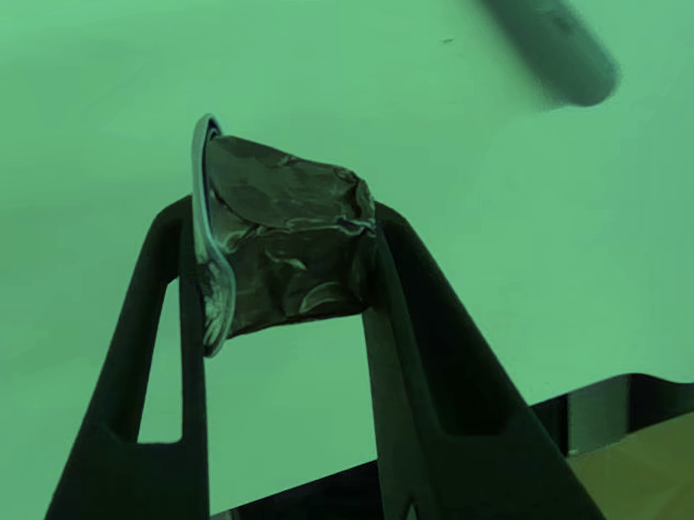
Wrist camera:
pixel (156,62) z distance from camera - 9.9 inches
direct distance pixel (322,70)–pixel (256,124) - 1.3 inches
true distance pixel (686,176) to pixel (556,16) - 4.8 inches
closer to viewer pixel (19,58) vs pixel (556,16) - pixel (19,58)
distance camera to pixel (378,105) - 11.6 inches
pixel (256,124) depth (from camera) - 10.9 inches
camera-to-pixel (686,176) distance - 14.7 inches
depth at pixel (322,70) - 11.0 inches
